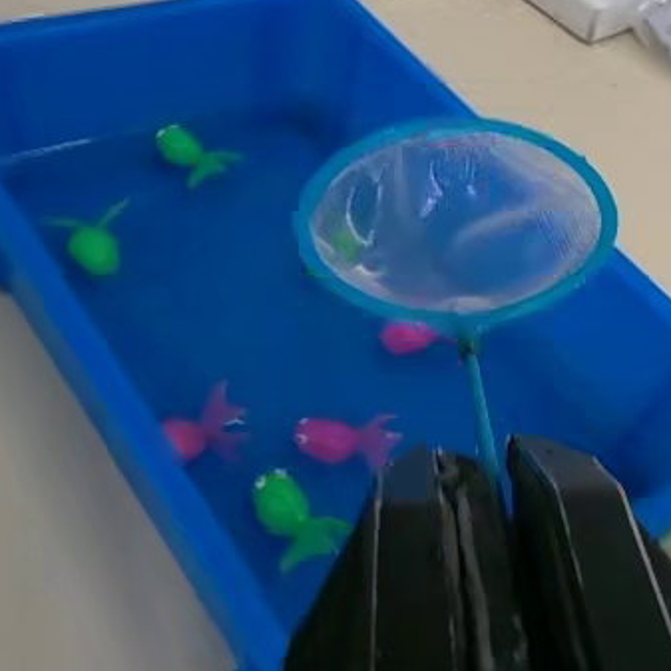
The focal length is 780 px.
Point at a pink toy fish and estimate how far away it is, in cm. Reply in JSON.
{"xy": [331, 443], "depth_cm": 27.7}
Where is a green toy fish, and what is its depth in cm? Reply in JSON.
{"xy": [92, 245], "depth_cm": 30.8}
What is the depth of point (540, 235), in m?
0.18
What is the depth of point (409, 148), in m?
0.19
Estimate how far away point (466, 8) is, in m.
0.53
